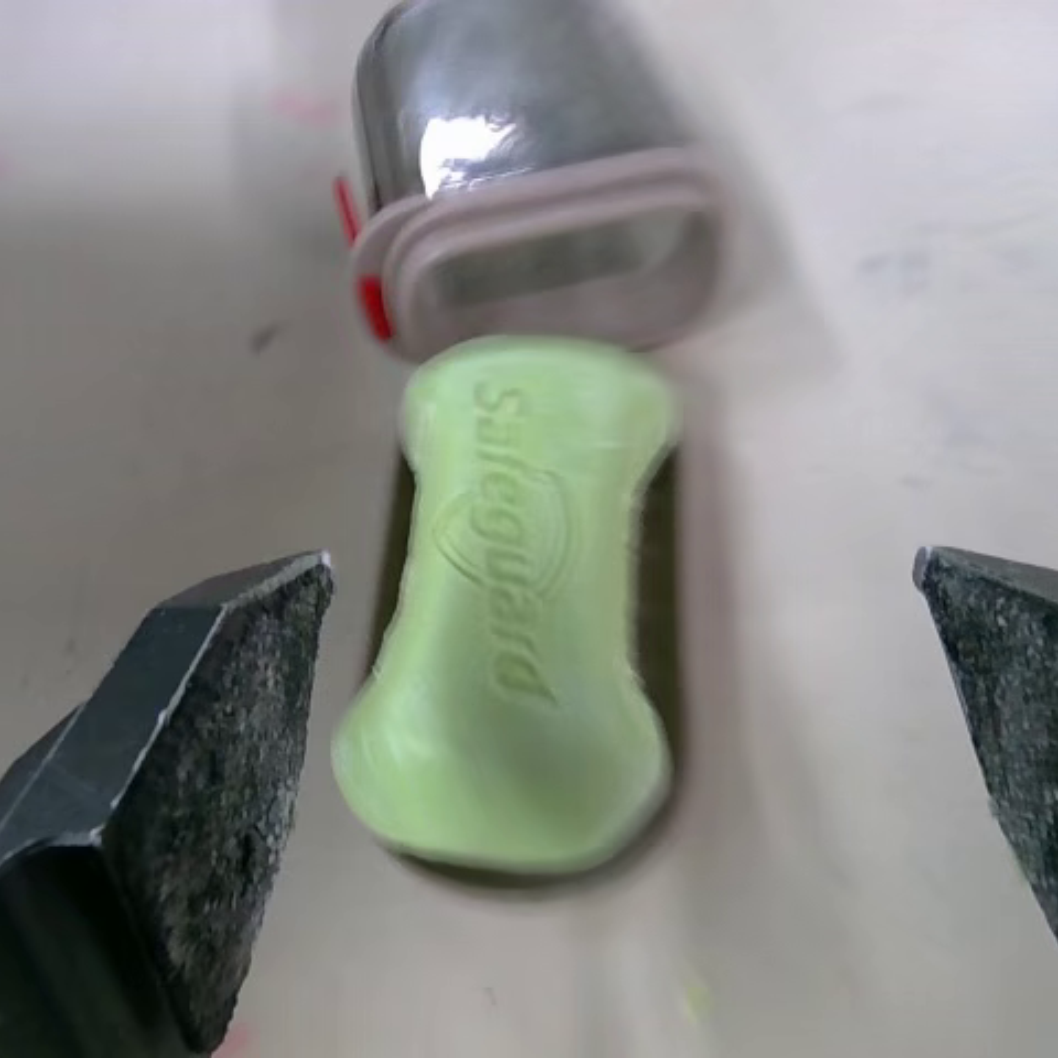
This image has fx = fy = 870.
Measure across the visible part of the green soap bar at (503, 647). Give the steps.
Physical size ≈ 8.8 cm
Edges: (499, 869), (509, 338)
Size in pixels = √((509 - 499)² + (869 - 338)²) = 531 px
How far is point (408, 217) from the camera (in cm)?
15.4
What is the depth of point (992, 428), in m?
0.178
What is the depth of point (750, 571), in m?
0.162
